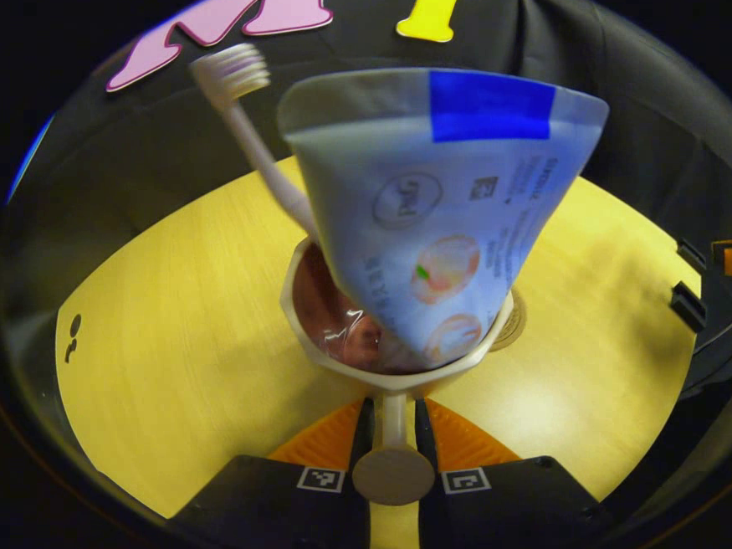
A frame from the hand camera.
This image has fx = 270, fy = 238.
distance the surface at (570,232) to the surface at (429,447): 34.1 cm
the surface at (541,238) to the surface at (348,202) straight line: 30.7 cm
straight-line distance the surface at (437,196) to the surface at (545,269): 25.9 cm
